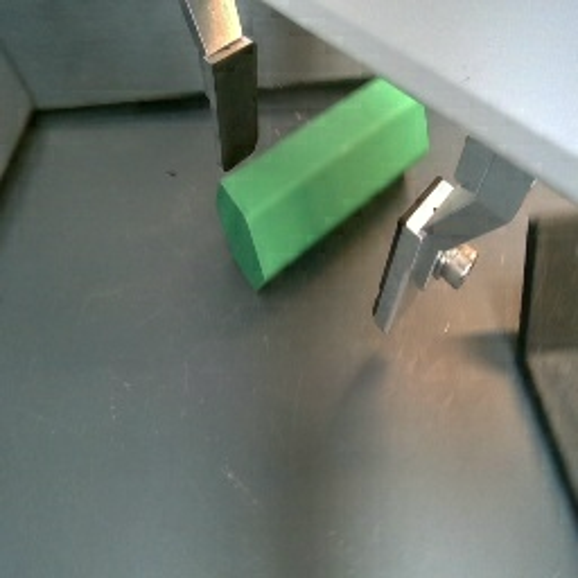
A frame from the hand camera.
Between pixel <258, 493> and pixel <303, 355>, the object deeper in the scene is pixel <303, 355>.
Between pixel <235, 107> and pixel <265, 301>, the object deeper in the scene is pixel <265, 301>.
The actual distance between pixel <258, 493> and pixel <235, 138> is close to 0.105m.
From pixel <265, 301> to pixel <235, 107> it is 0.063m.
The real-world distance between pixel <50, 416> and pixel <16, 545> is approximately 0.034m.
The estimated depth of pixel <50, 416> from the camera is 0.141m.
